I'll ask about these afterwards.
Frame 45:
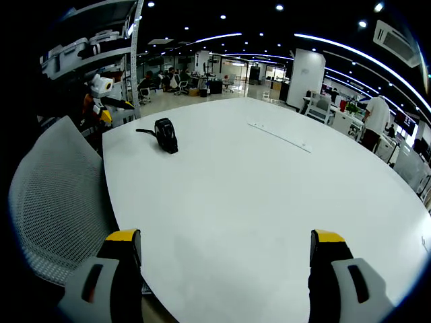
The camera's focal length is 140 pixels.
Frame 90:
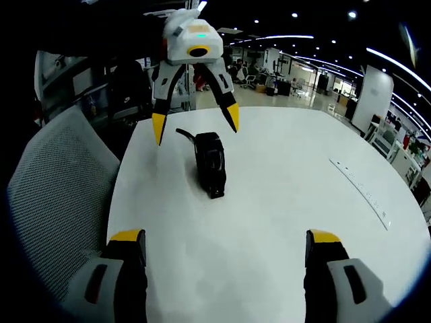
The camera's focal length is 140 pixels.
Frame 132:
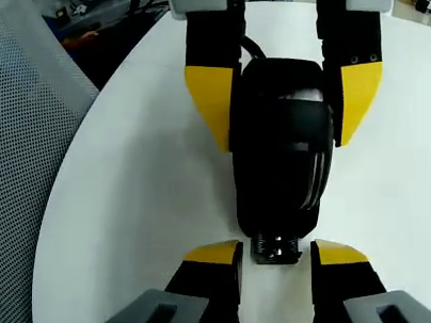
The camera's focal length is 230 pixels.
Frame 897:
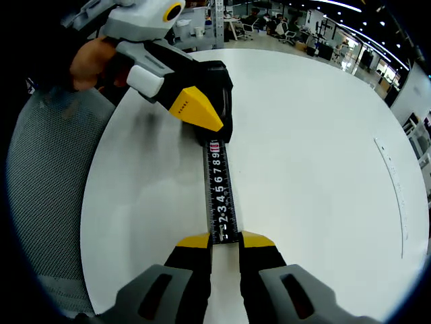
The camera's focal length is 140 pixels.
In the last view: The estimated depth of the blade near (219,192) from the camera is 12.8 centimeters.
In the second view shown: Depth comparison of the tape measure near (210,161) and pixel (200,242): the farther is the tape measure near (210,161).
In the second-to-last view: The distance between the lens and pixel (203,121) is 19.5 centimeters.
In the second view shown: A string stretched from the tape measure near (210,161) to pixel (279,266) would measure 19.6 centimeters.
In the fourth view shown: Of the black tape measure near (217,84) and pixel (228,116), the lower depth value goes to the black tape measure near (217,84).
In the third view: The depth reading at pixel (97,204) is 16.7 centimeters.
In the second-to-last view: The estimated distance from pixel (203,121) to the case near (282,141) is 11.9 centimeters.
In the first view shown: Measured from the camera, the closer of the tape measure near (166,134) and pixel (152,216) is pixel (152,216).
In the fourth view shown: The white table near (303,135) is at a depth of 17.8 centimeters.
